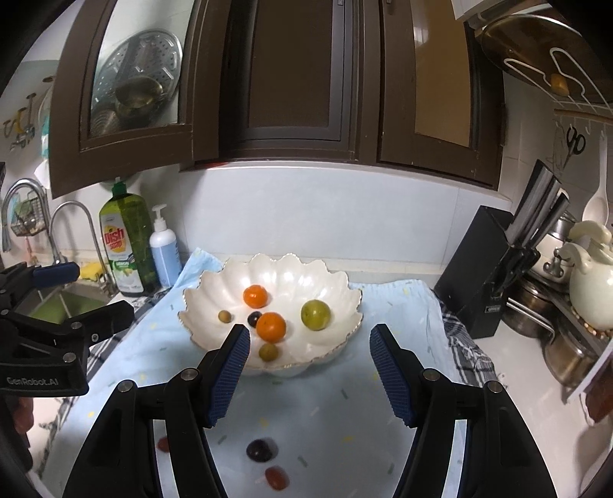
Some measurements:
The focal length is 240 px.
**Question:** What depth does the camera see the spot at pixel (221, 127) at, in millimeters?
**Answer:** 494 mm

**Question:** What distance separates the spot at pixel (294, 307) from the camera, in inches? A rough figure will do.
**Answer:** 17 in

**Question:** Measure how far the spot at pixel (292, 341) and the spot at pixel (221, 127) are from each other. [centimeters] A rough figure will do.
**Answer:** 52 cm

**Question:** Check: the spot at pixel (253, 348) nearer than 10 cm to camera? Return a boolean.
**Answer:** false

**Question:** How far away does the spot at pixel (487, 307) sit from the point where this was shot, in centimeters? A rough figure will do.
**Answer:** 33 cm

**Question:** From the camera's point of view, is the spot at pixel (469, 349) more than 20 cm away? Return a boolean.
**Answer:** true

